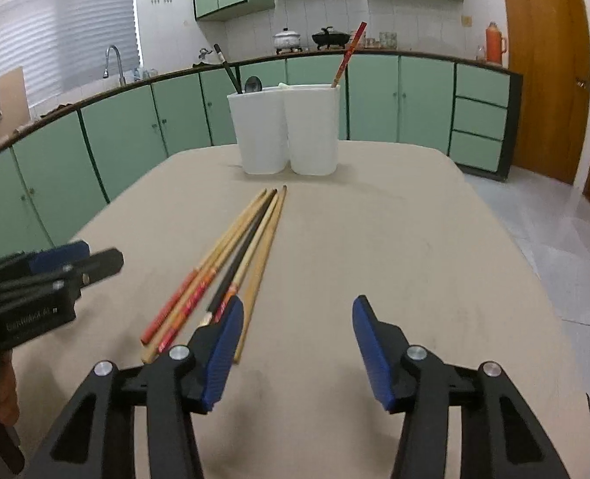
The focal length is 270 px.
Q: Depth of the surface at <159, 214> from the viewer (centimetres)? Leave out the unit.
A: 32.0
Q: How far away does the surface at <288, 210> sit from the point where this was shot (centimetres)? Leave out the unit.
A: 29.3
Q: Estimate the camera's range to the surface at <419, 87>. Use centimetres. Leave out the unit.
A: 136.1
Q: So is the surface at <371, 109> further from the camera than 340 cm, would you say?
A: no
